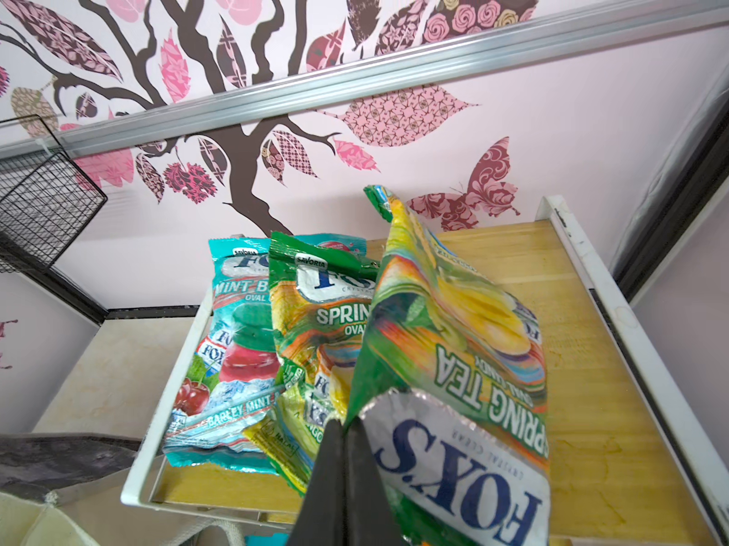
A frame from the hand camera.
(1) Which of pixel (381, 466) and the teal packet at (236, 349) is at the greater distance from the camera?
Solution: The teal packet at (236, 349).
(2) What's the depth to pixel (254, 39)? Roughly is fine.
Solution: Roughly 13in.
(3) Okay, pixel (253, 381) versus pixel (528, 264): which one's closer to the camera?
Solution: Pixel (253, 381).
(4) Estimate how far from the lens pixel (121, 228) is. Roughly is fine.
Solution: Roughly 23in.
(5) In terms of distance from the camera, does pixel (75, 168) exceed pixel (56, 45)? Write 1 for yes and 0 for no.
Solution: 1
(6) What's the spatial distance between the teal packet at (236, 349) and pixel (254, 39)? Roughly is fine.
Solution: Roughly 13in.
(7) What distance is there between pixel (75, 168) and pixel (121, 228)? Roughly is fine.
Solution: Roughly 7in.
